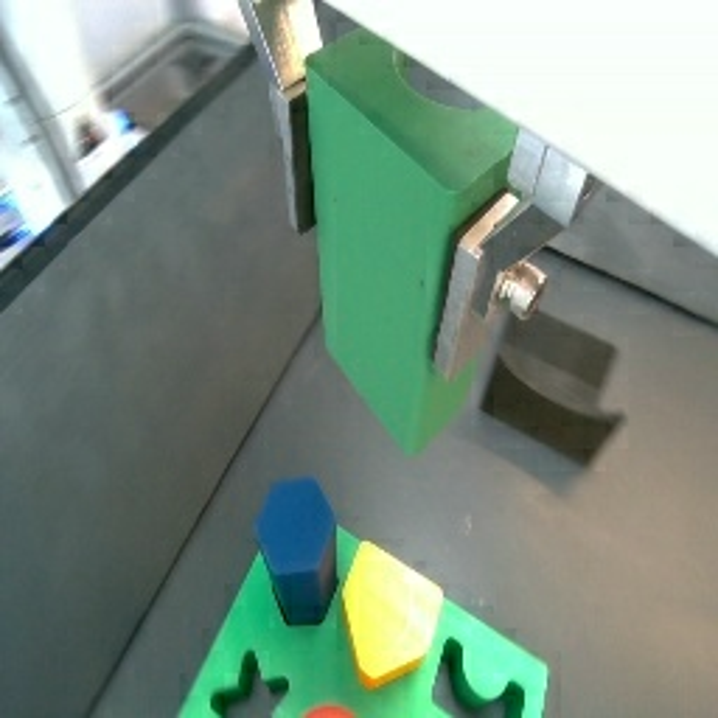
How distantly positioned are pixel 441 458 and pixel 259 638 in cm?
22.3

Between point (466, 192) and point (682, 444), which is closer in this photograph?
point (466, 192)

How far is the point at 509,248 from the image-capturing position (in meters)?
0.109

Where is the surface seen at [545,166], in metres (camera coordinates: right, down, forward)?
(0.041, -0.031, 0.093)

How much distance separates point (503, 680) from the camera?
1.055 ft

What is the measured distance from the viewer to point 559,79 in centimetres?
6.7

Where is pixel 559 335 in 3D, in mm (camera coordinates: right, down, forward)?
(238, -23, 498)

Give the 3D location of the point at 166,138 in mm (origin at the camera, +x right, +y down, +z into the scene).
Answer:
(-184, -168, 437)

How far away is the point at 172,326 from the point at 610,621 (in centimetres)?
44.8

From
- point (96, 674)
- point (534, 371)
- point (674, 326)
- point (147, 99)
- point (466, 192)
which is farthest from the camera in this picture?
point (147, 99)

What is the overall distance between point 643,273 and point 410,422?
0.530 m

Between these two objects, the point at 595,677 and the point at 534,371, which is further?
the point at 534,371

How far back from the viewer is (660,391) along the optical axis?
0.499 m

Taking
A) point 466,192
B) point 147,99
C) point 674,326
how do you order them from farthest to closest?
point 147,99 > point 674,326 > point 466,192

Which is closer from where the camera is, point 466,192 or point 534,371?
point 466,192

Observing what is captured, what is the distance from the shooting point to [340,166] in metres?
0.140

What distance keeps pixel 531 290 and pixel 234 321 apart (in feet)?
1.247

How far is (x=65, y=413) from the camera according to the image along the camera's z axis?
35.3 centimetres

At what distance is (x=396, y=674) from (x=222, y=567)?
0.185m

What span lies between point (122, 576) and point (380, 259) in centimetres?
34.9

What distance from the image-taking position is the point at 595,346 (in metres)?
0.486

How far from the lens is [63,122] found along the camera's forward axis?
491 millimetres

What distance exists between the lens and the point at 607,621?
38.7cm
